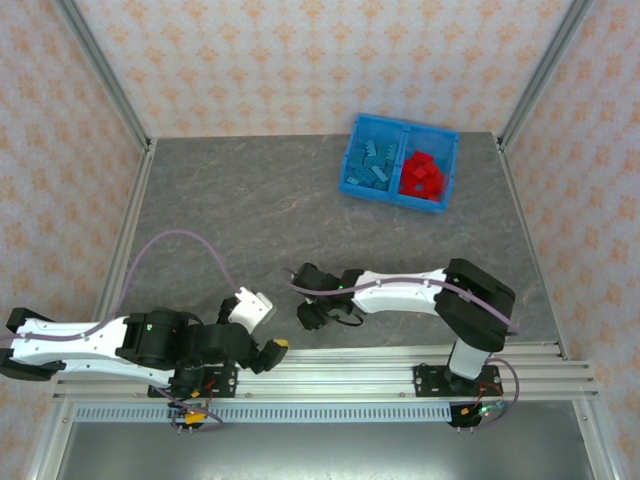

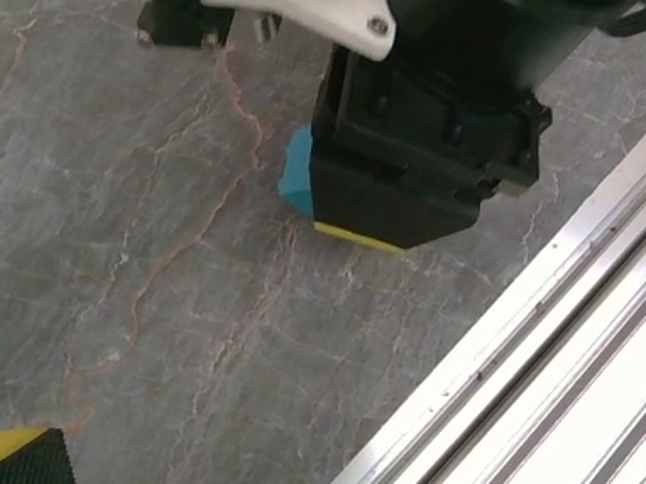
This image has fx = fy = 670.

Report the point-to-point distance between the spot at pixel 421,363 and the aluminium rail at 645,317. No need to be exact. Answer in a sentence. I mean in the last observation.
The spot at pixel 421,363 and the aluminium rail at 645,317 are 10 centimetres apart.
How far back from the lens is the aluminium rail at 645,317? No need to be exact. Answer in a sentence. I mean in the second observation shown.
The depth at the aluminium rail at 645,317 is 28 centimetres.
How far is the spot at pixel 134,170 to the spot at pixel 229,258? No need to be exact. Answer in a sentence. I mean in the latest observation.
The actual distance between the spot at pixel 134,170 and the spot at pixel 229,258 is close to 6 centimetres.
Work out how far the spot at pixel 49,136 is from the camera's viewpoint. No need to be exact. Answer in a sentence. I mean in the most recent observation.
Seen from the camera, the spot at pixel 49,136 lies at a depth of 30 centimetres.
